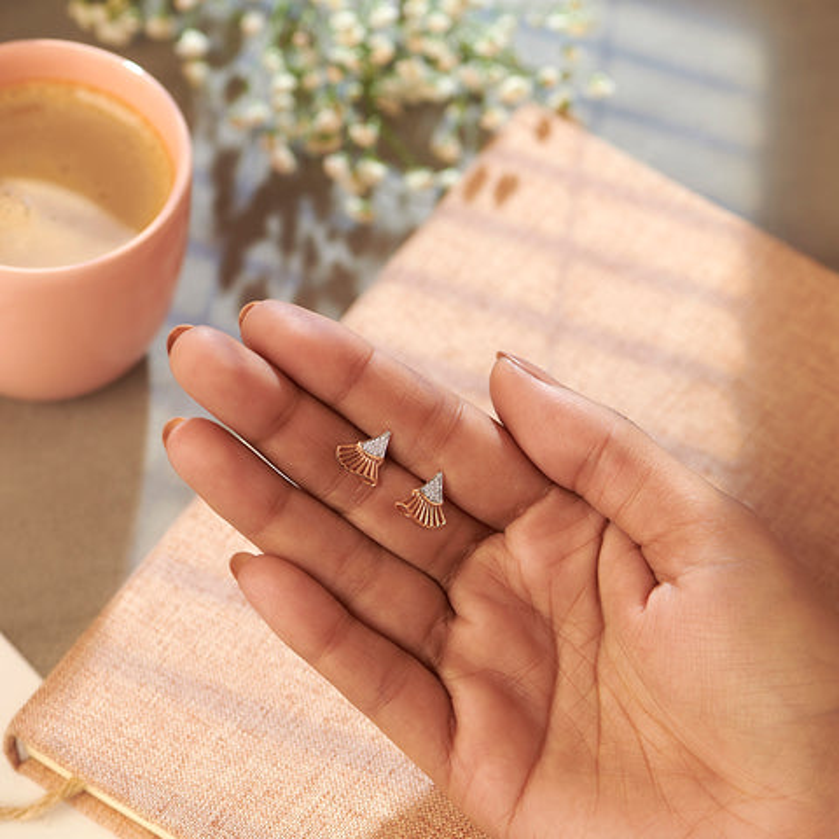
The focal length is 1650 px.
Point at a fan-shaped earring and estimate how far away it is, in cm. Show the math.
Pixel: (364, 457)
Edge pixels: (345, 467), (388, 441)
Size in pixels = sqrt((388 - 345)**2 + (467 - 441)**2) = 50 px
True size ~ 1.1 cm
Depth = focal length * true size / size in pixels = 1650 * 1.1 / 50 = 36.3 cm
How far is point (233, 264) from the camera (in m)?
0.415
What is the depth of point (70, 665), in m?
0.355
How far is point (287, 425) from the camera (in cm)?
33.5
